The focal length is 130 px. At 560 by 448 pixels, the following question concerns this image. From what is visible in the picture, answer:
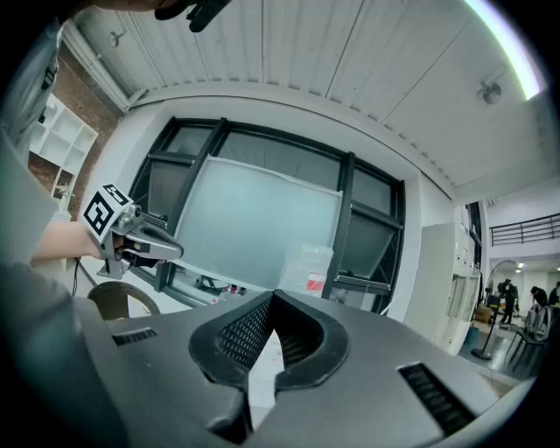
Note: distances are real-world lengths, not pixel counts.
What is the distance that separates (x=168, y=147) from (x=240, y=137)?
105.6 centimetres

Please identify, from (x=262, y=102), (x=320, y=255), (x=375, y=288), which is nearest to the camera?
(x=320, y=255)

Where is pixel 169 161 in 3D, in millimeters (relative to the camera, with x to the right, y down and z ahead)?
(-1323, -745, 1222)

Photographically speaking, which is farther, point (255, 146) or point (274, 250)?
point (255, 146)

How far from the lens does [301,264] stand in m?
0.709

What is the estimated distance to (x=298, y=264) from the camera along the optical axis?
0.715 metres

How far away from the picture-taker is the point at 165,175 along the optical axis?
1.254 metres

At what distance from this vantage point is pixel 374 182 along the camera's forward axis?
5.113 ft

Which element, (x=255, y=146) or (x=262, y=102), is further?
(x=255, y=146)

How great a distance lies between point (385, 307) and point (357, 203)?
1324 millimetres

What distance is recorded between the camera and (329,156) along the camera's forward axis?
1.512m

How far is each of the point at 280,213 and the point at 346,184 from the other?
79.1 centimetres

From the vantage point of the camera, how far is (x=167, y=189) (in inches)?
49.19

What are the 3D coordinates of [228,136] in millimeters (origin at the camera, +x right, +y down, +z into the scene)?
(-650, -1101, 1441)

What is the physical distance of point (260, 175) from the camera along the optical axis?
1338 mm

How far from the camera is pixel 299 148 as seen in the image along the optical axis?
150.2cm

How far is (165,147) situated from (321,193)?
2157mm

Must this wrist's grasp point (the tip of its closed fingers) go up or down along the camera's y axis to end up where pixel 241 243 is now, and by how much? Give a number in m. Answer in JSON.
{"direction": "down", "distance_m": 0.140}

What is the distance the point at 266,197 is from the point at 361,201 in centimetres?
118.4

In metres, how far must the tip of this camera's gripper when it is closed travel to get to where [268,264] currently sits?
1.197

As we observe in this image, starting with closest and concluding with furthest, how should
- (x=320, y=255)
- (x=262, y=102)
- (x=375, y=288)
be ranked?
(x=320, y=255) → (x=262, y=102) → (x=375, y=288)

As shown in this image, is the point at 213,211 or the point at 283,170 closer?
the point at 213,211

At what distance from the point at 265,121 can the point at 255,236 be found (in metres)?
1.312

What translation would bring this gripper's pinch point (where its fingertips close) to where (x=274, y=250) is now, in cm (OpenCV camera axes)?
(-5.0, 20.9, 116.1)

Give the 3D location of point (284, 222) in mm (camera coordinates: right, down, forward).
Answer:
(46, -10, 1306)

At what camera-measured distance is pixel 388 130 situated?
1.110 metres

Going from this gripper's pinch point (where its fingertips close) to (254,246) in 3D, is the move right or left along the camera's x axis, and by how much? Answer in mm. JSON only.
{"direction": "left", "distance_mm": 244}
